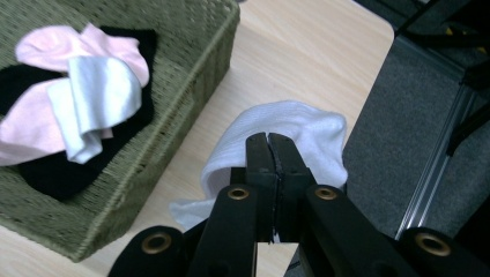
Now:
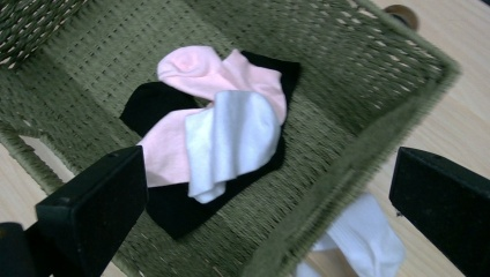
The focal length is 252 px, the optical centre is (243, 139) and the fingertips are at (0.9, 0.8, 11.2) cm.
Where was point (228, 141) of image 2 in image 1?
[87, 98]
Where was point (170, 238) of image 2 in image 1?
[56, 201]
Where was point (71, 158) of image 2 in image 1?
out of view
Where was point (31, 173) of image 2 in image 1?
out of view
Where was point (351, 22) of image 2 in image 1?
out of view
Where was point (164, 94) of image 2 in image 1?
[28, 74]
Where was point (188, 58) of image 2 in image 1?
[48, 38]
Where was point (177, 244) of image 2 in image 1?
[66, 205]
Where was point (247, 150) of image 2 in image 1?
[110, 105]
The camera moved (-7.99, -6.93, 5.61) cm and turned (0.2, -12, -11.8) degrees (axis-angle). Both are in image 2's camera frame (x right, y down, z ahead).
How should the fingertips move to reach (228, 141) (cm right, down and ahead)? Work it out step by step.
Same point in image 1: (87, 98)
Lens distortion: small
With the camera's turn undone = (87, 98) rotated by (-0.2, 12, 11.8) degrees = (162, 80)
Parallax in x = 162 - 228 = -66 px
Pixels from centre = 162 - 243 = -81 px
Depth = (focal length * move right - pixels from centre * move ahead) / parallax = (252 * (-7.99) - (-81) * 5.61) / (-66) = (-2013.48 - (-454.41)) / (-66) = -1559.07 / (-66) = 23.6 cm
Right of the camera = (x - centre x) * depth / focal length = (228 - 243) * 23.6 / 252 = -1.4 cm
Down from the camera = (y - centre y) * depth / focal length = (141 - 139) * 23.6 / 252 = 0.2 cm
From the fingertips = (right, down, depth) - fingertips = (-1.4, 0.2, 23.6) - (0.9, 0.8, 11.2) = (-2.3, -0.6, 12.4) cm
Is that point where the fingertips would close? no
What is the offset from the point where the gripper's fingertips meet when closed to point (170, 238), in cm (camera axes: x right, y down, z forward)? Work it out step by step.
Same point in image 1: (56, 201)
Lens distortion: small
With the camera's turn undone = (56, 201) rotated by (-0.2, 12, 11.8) degrees = (120, 165)
Parallax in y = 165 - 238 = -73 px
Pixels from centre = 165 - 139 = 26 px
Depth = (focal length * move down - pixels from centre * move ahead) / parallax = (252 * (-6.93) - 26 * 5.61) / (-73) = (-1746.36 - 145.86) / (-73) = -1892.22 / (-73) = 25.9 cm
Right of the camera = (x - centre x) * depth / focal length = (170 - 243) * 25.9 / 252 = -7.5 cm
Down from the camera = (y - centre y) * depth / focal length = (238 - 139) * 25.9 / 252 = 10.2 cm
From the fingertips = (right, down, depth) - fingertips = (-7.5, 10.2, 25.9) - (0.9, 0.8, 11.2) = (-8.4, 9.4, 14.7) cm
Is that point where the fingertips would close? no
